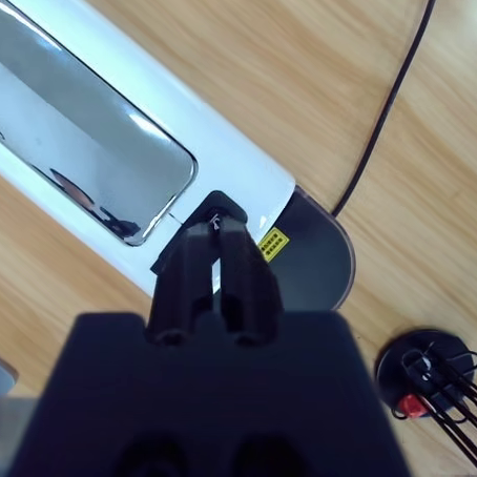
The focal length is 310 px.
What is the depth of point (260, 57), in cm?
32.8
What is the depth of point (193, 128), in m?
0.14
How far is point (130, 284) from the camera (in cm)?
37.3
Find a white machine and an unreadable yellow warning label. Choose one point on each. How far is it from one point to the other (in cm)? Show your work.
White machine: at (9, 61), depth ≈ 13.2 cm
Unreadable yellow warning label: at (271, 245), depth ≈ 18.7 cm
Gap in the image plane ≈ 14.6 cm
Depth gap = 18.7 − 13.2 = 5.5 cm
Total distance = √(gap in the image plane² + depth gap²) = √(14.6² + 5.5²) = 15.6 cm
